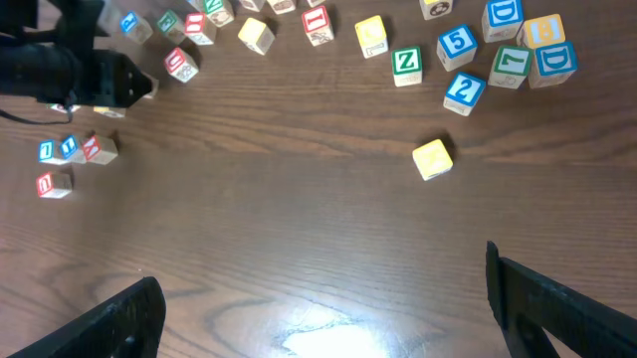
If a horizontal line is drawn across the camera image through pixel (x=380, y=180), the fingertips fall below it.
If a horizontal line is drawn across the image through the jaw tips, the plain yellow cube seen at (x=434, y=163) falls above it.
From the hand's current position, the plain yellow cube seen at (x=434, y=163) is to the right.
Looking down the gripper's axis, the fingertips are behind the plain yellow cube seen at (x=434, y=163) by 22.9 centimetres.
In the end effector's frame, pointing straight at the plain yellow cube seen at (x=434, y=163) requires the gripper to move down.
